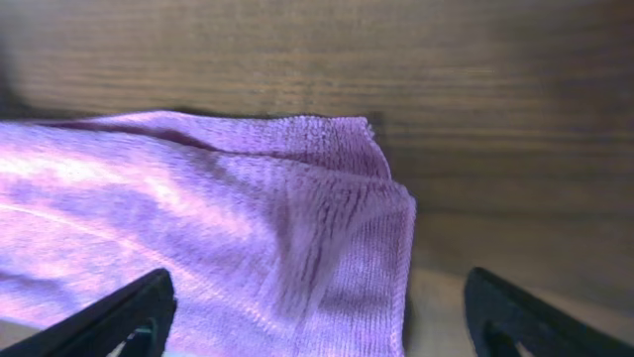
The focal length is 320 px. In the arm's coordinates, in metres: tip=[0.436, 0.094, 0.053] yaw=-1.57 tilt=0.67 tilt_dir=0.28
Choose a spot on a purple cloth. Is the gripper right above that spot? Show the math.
Purple cloth: pixel (259, 204)
Where the gripper would land: (339, 278)
Error right in the image ≈ -0.037 m
Error up in the image ≈ 0.033 m
Image right, in the arm's axes = (cos(yaw), sin(yaw)) = (cos(-1.57), sin(-1.57)) = (0.001, -1.000)
Image up, in the arm's axes = (-sin(yaw), cos(yaw)) = (1.000, 0.001)
Move = error right × image right + error up × image up = -0.037 × (0.001, -1.000) + 0.033 × (1.000, 0.001) = (0.033, 0.037) m
Target = tip + move = (0.436, 0.094) + (0.033, 0.037) = (0.469, 0.131) m
Length of the move = √(0.033² + 0.037²) = 0.050 m
Lined up (within 0.02 m)? 0.050 ≥ 0.02, so no
